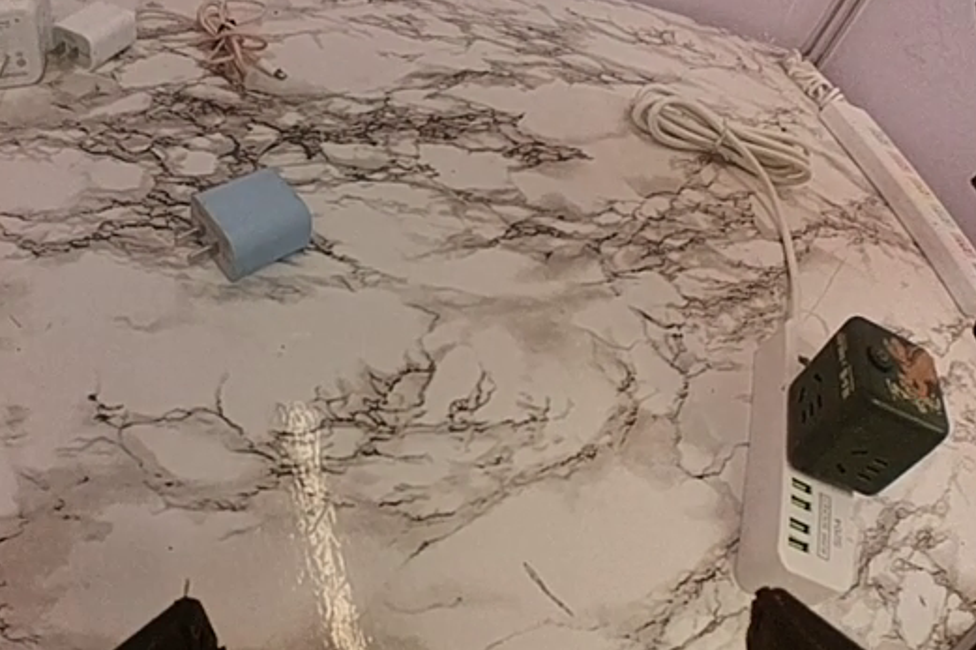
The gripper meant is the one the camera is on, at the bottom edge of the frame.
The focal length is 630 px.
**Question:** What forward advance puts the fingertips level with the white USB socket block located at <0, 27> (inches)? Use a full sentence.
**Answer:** The approach depth from the fingertips to the white USB socket block located at <0, 27> is about 9.7 in.

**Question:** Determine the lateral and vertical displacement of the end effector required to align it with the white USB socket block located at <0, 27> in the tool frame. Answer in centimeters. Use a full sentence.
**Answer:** The in-plane displacement from the gripper axis to the white USB socket block located at <0, 27> amounts to 27.3 cm left and 12.4 cm up.

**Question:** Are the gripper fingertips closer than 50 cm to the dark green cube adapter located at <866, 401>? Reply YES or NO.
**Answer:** YES

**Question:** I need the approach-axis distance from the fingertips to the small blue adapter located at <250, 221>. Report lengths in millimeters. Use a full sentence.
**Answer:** To be level with the small blue adapter located at <250, 221>, the gripper must still advance 193 mm.

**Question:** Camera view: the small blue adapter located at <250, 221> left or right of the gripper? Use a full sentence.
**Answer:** Aligning the TCP with the small blue adapter located at <250, 221> requires a shift to the left.

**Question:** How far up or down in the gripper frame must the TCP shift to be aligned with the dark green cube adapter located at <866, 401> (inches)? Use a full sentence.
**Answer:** The up/down move of the end effector in its own frame that lines it up with the dark green cube adapter located at <866, 401> is 1.6 in down.

